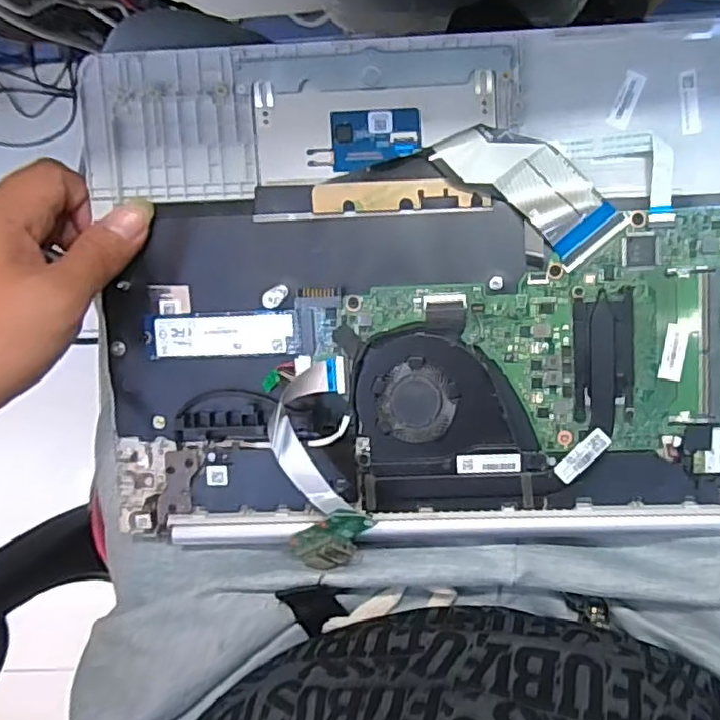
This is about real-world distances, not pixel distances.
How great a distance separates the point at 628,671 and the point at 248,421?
0.21 meters

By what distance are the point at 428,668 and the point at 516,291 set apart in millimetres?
177

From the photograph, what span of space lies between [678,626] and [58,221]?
0.37 metres

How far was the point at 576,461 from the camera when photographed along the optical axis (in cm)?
28.9

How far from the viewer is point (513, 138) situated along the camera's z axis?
0.28m

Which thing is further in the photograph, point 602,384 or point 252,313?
point 252,313

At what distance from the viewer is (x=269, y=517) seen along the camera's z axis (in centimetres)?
32.5

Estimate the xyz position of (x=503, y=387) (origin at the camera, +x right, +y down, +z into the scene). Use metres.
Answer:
(0.069, 0.013, 0.295)

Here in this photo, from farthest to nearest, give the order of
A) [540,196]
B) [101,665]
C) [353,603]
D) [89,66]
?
[101,665]
[353,603]
[89,66]
[540,196]

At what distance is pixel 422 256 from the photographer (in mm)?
300

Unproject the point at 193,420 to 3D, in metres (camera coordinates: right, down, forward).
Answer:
(-0.081, 0.029, 0.330)

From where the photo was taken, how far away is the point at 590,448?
0.29 metres

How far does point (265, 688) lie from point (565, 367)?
20.5cm

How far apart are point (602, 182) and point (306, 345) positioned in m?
0.16

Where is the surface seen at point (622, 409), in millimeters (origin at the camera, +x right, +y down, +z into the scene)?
(125, 23, 283)

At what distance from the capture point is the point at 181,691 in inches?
13.61

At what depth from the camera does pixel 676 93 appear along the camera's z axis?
264 millimetres

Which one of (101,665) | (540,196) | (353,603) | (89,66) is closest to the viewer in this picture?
(540,196)

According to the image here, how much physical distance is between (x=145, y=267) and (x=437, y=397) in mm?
157

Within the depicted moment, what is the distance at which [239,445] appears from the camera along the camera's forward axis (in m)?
0.32

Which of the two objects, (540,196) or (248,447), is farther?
(248,447)

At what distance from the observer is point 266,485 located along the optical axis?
1.060ft
